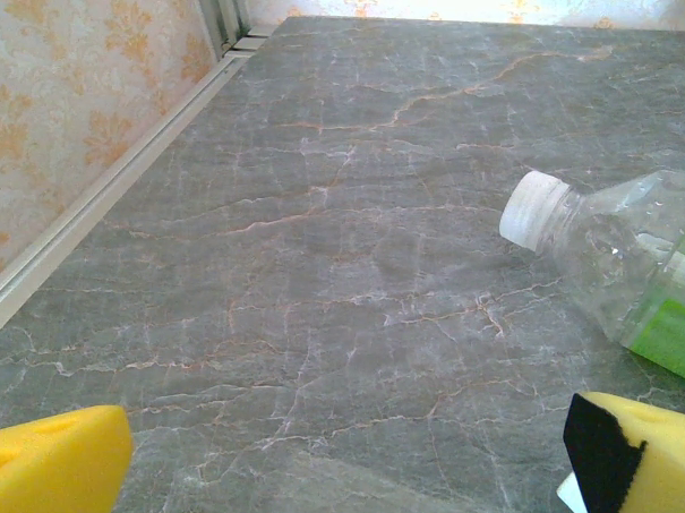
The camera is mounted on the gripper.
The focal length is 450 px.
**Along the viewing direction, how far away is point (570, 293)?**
19.6 centimetres

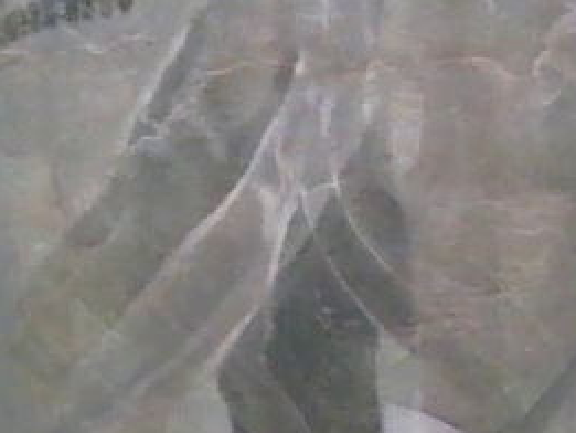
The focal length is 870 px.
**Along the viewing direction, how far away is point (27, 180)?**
10.5 centimetres

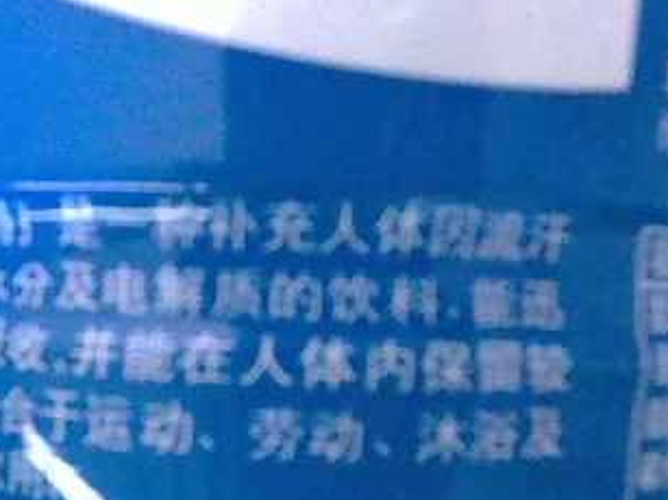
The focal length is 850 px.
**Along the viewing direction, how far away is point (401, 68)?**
5.1 centimetres

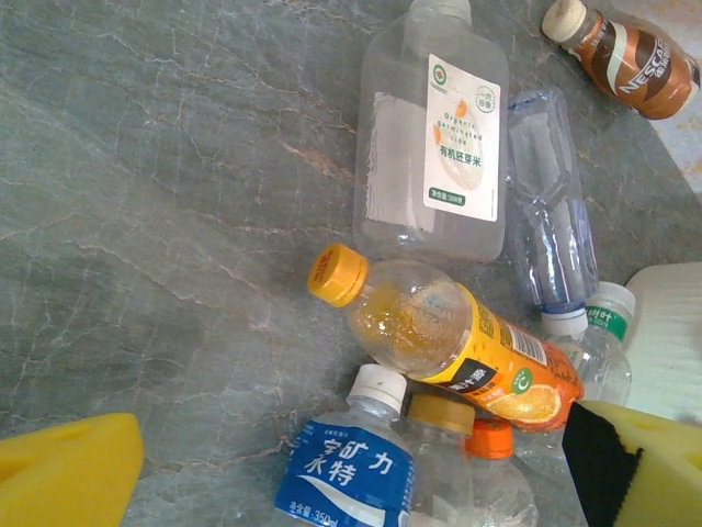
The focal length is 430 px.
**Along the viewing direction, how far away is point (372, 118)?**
25.4 centimetres

